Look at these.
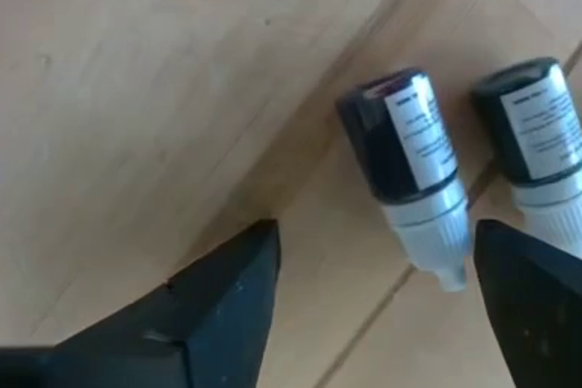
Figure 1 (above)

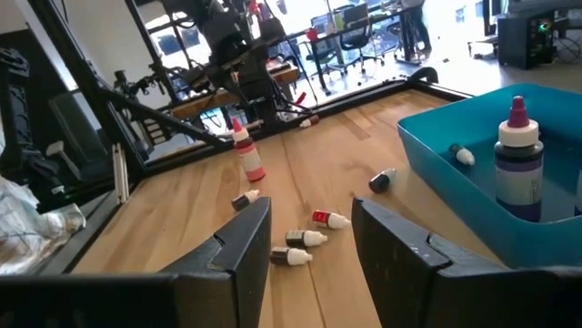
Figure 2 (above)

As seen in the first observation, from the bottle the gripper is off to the left.
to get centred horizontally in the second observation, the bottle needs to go left.
